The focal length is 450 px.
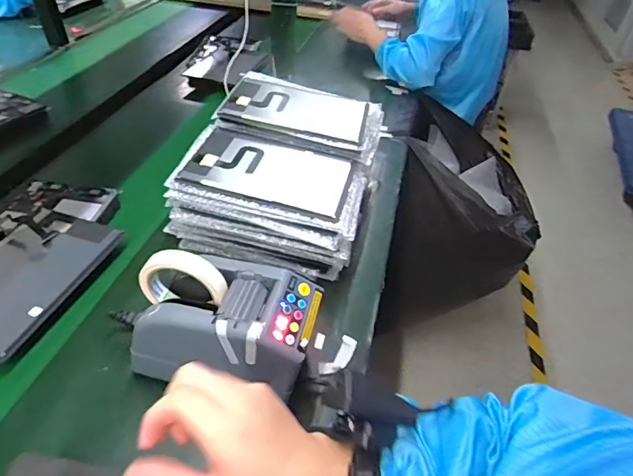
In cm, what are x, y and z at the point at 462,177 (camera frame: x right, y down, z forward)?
(40.9, -16.9, 125.0)

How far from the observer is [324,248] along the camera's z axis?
2.135 ft

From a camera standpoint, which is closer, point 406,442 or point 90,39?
point 406,442

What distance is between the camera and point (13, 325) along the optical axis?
57.2 cm

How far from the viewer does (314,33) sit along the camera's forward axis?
1.527 meters

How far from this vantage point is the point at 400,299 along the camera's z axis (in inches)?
54.57

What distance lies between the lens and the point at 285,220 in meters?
0.648

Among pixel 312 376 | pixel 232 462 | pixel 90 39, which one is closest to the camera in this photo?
pixel 232 462

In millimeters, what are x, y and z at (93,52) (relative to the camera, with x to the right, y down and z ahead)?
(-680, -567, 1363)

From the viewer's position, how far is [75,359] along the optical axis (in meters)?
0.573

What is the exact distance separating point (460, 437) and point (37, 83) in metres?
1.344

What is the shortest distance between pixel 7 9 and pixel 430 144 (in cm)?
148.2

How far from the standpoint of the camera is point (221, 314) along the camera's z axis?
48.6 centimetres

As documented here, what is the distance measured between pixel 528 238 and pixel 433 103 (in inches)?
18.67

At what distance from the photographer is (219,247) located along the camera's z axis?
2.362ft

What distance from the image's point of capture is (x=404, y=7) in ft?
4.999

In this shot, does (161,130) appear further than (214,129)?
Yes

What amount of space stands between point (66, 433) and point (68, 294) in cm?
18.8

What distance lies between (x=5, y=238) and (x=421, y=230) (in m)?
0.940

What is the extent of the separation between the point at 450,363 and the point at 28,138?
1.314m

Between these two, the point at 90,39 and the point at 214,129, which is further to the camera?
the point at 90,39

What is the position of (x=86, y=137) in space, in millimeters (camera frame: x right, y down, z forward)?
(-572, -250, 1113)

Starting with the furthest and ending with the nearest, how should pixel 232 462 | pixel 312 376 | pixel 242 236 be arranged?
pixel 242 236 → pixel 312 376 → pixel 232 462
